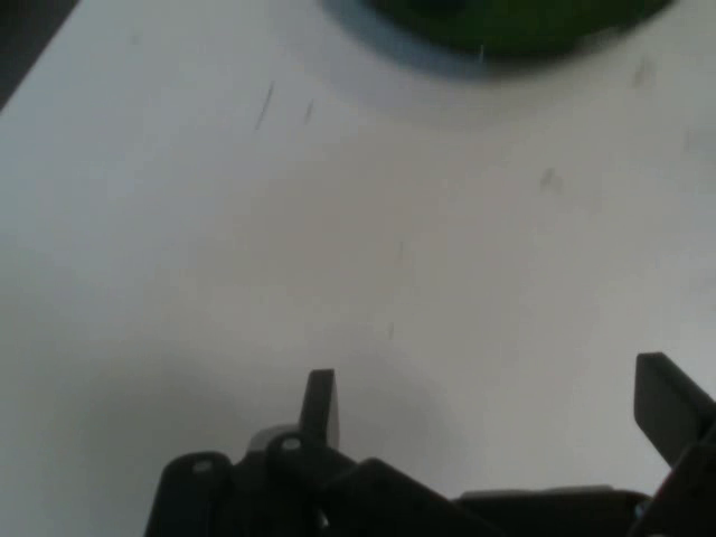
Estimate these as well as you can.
depth at the surface at (63, 219) (centimetres): 36.4
viewer distance to the surface at (305, 29) (centimetres): 37.2
the surface at (529, 157) depth value (centimetres): 35.2
